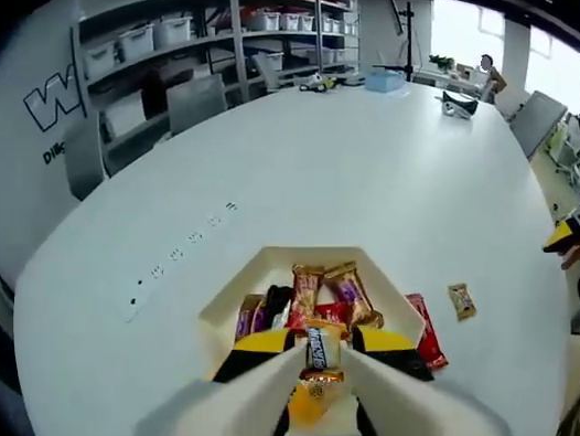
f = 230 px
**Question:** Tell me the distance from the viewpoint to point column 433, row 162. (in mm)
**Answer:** 434 millimeters.

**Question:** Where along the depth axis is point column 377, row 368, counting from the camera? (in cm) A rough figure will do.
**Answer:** 6 centimeters.

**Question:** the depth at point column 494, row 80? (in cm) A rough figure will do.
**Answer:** 180 centimeters.

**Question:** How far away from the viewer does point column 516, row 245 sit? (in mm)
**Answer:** 238 millimeters.

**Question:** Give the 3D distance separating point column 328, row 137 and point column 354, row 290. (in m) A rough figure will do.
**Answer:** 0.45 meters.

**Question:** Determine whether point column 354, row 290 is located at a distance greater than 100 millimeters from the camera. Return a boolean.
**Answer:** True

